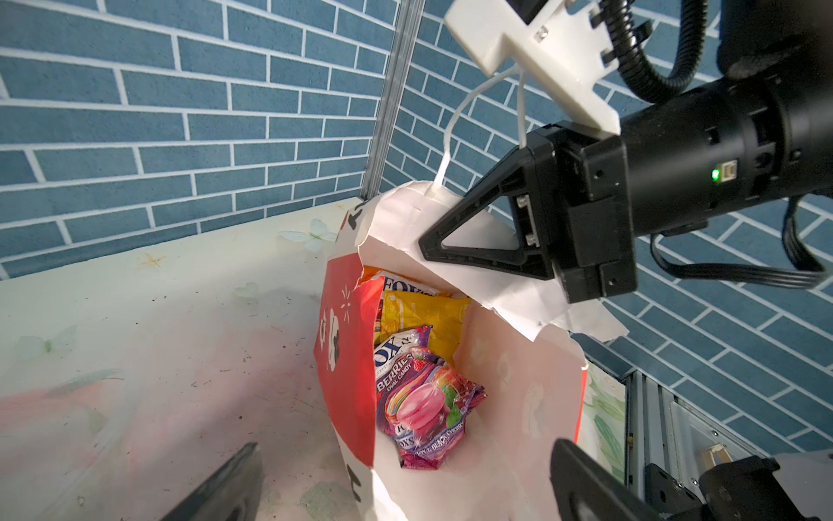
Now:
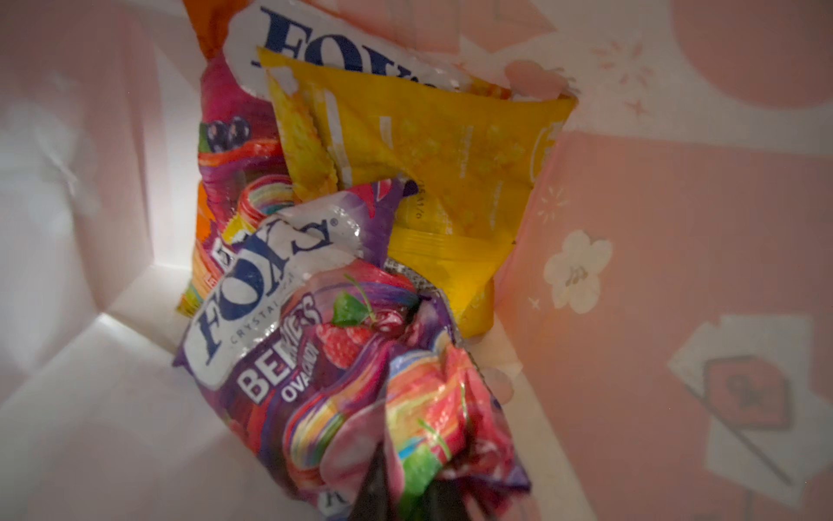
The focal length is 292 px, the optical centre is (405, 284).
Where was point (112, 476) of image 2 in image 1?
[282, 424]
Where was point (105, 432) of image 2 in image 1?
[275, 409]
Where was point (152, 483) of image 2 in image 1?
[296, 426]
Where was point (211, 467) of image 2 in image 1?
[315, 421]
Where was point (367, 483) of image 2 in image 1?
on the gripper
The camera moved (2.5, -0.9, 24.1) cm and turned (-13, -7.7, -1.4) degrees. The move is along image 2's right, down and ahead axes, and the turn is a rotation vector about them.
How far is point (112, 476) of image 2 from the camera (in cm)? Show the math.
Match in image 1: (282, 424)
Lens distortion: small, but non-square pixels can throw off triangulation
Depth by eye ≈ 11.4 cm
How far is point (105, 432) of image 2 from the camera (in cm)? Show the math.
Match in image 1: (275, 409)
Lens distortion: small, but non-square pixels can throw off triangulation
Depth by eye ≈ 12.1 cm
